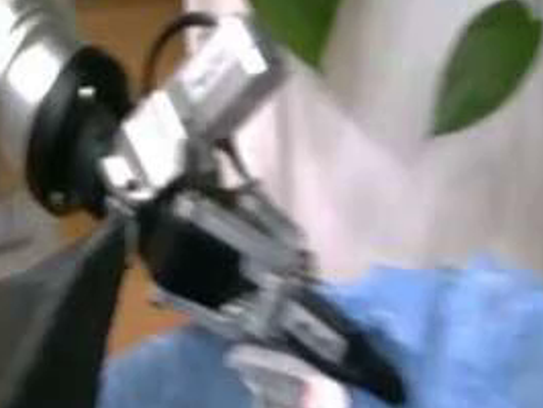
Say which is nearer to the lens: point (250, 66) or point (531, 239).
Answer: It's point (250, 66).
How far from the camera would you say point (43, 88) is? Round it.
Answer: The camera is 33 centimeters from point (43, 88).
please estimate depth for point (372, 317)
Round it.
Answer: Its depth is about 31 centimeters.
